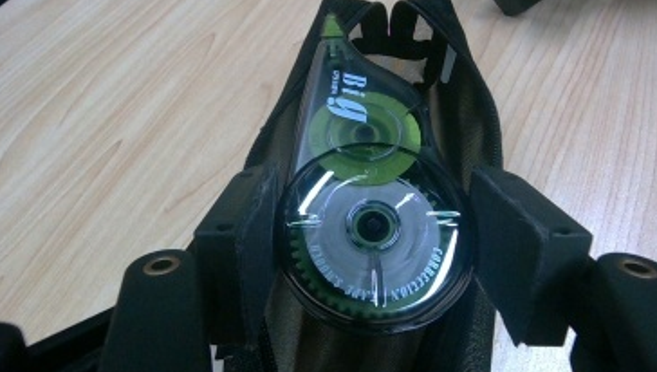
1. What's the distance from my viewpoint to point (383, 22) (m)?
0.19 m
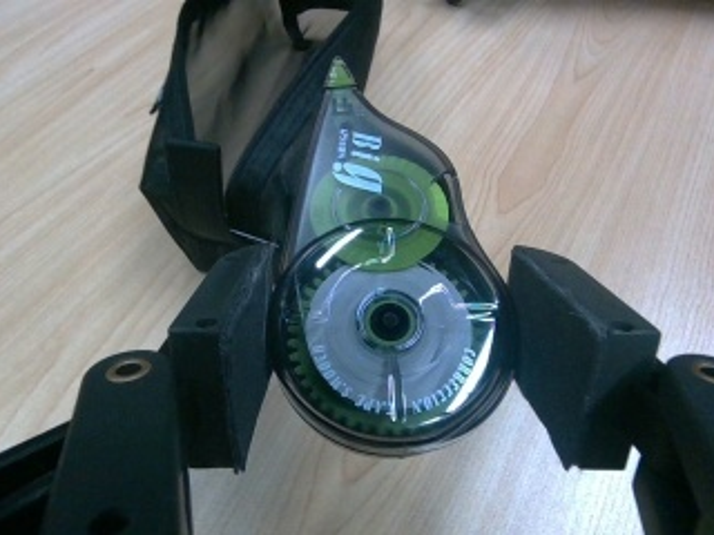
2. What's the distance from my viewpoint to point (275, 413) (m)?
0.19 m
